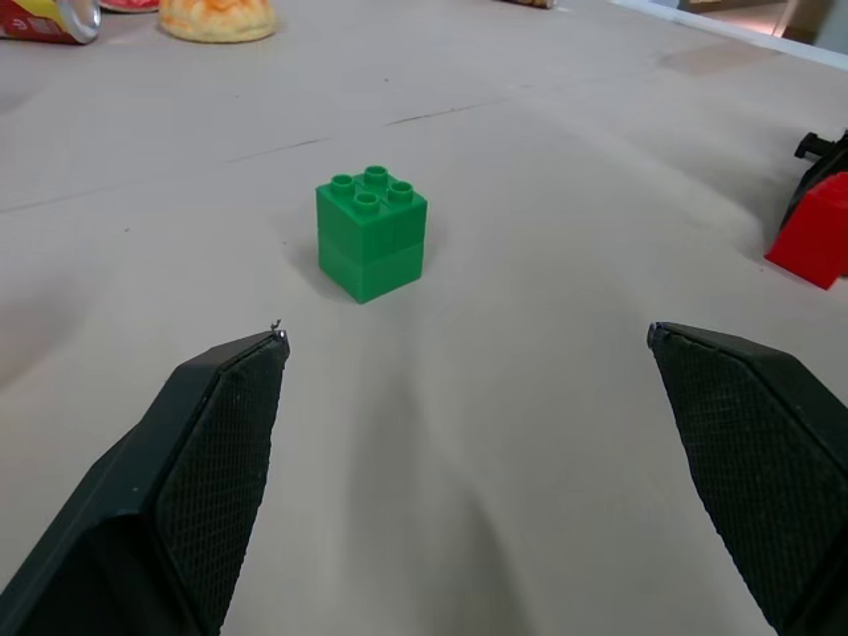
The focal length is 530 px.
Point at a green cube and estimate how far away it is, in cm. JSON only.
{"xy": [372, 239], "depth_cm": 18.6}
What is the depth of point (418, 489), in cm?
14.6
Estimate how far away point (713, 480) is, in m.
0.08
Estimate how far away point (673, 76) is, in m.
0.49
